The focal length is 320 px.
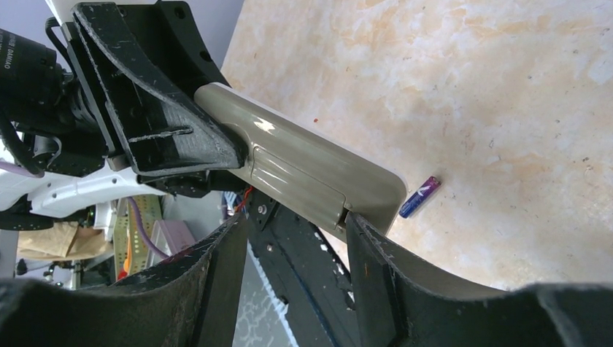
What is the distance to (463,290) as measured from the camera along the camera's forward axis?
0.06 metres

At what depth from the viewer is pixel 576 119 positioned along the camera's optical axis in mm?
191

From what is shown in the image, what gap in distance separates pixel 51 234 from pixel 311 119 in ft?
4.28

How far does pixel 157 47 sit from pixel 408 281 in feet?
0.68

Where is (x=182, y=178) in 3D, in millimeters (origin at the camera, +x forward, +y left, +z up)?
(391, 154, -7)

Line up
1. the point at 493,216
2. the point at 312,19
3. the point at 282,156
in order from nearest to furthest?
the point at 282,156, the point at 493,216, the point at 312,19

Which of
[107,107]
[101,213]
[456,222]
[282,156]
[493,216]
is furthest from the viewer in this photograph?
[101,213]

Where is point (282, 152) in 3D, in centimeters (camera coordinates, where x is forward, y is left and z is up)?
(16.0, 1.2, 1.0)

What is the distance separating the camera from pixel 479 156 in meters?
0.23

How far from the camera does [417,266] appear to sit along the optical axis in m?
0.09

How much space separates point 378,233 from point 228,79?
556 mm

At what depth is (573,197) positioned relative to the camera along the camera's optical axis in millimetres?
189

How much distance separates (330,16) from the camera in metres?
0.38

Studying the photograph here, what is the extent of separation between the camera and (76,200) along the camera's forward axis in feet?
1.42

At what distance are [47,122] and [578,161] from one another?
376 mm

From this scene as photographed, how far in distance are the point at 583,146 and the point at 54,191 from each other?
0.56m

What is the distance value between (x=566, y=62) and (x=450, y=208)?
4.76 inches

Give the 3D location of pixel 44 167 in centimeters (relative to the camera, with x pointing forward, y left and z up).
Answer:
(28.7, 24.2, 0.6)

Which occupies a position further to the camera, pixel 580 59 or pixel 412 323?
pixel 580 59

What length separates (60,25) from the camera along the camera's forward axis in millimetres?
178

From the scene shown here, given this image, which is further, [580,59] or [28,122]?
[28,122]

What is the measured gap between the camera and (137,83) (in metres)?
0.17

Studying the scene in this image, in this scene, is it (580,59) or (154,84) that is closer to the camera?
(154,84)
